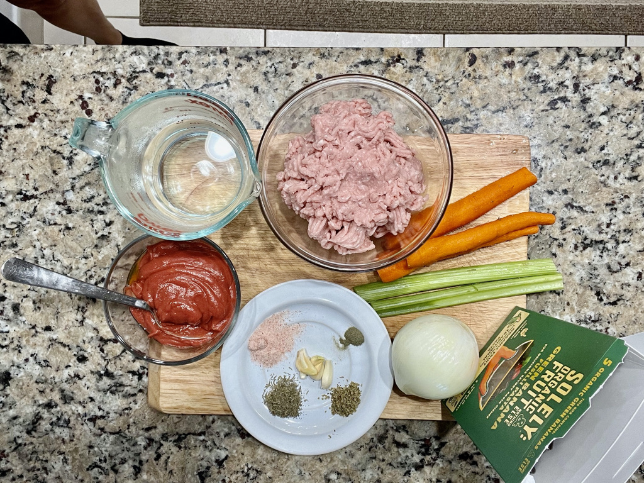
Operator: Let me know the depth of the carrot at pixel (x=406, y=269). Tell me briefly.
Robot: Looks like 71.6 centimetres.
Operator: From the camera, how far is the green celery at pixel (x=456, y=277)? Tell me briefly.
Robot: 72.1 centimetres.
Operator: Which of the raw ground meat at pixel (x=351, y=177) and the white ceramic plate at pixel (x=317, y=339) is the camera farther from? Answer in a sentence.
Robot: The white ceramic plate is the farther one.
Operator: Tell me the distance from the viewpoint to the small glass bowl at pixel (x=405, y=126). Answer in a sentence.
Robot: It's roughly 66.7 centimetres from the lens.
Operator: Where along the depth axis is the glass measuring cup at pixel (x=173, y=162), counting from the camera? Tell me briefly.
Robot: 68.6 centimetres, roughly.
Operator: Does point (x=162, y=296) lie beyond 170 centimetres of the camera?
Robot: no
Operator: Estimate depth: point (x=158, y=411). Answer in a sentence.
Robot: It's roughly 74.0 centimetres from the lens.
Operator: Please tell me the depth of point (x=428, y=413) as seen from the camera. Tell me briefly.
Robot: Maybe 72.0 centimetres.
